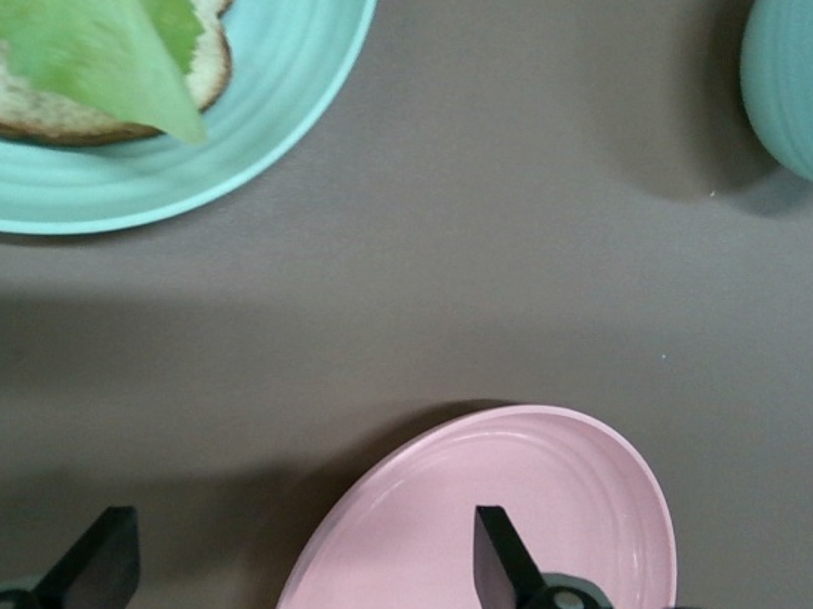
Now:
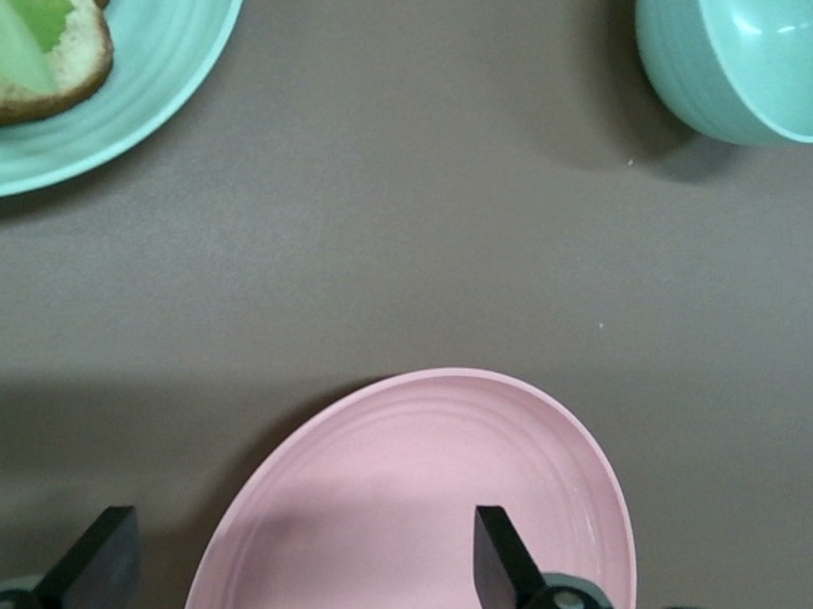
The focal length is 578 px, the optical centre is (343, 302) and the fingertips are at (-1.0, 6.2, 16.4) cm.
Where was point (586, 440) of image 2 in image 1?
[642, 469]
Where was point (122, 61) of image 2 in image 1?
[236, 77]
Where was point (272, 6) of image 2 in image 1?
[386, 20]
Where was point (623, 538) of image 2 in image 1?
[667, 561]
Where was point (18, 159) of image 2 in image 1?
[132, 180]
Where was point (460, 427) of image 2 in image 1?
[524, 453]
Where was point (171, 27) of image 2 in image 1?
[286, 41]
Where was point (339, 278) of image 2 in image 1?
[424, 306]
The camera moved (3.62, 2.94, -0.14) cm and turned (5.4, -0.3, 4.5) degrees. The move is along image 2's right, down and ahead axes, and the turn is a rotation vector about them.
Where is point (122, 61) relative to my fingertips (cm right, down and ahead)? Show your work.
Match in image 1: (236, 77)
Lens distortion: small
Without the rotation = (236, 77) rotated by (-5.4, 0.3, -4.5) degrees = (228, 146)
Parallax in x = 228 - 122 = 106 px
Pixels from centre = 228 - 343 = -115 px
Depth = (focal length * move right - pixels from centre * move ahead) / parallax = (578 * 3.62 - (-115) * (-0.14)) / 106 = (2092.36 - 16.1) / 106 = 2076.26 / 106 = 19.6 cm
Right of the camera = (x - centre x) * depth / focal length = (122 - 343) * 19.6 / 578 = -7.5 cm
Down from the camera = (y - centre y) * depth / focal length = (61 - 302) * 19.6 / 578 = -8.2 cm
Offset = (right, down, depth) - fingertips = (-7.5, -8.2, 19.6) - (-1.0, 6.2, 16.4) = (-6.5, -14.4, 3.2) cm
Between the fingers? no
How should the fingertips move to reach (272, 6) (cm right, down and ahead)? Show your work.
Match in image 1: (386, 20)
Lens distortion: small
Without the rotation = (386, 20) rotated by (-5.4, 0.3, -4.5) degrees = (368, 82)
Parallax in x = 368 - 272 = 96 px
Pixels from centre = 368 - 343 = 25 px
Depth = (focal length * move right - pixels from centre * move ahead) / parallax = (578 * 3.62 - 25 * (-0.14)) / 96 = (2092.36 - (-3.5)) / 96 = 2095.86 / 96 = 21.8 cm
Right of the camera = (x - centre x) * depth / focal length = (272 - 343) * 21.8 / 578 = -2.7 cm
Down from the camera = (y - centre y) * depth / focal length = (6 - 302) * 21.8 / 578 = -11.2 cm
Offset = (right, down, depth) - fingertips = (-2.7, -11.2, 21.8) - (-1.0, 6.2, 16.4) = (-1.7, -17.4, 5.4) cm
Between the fingers? no
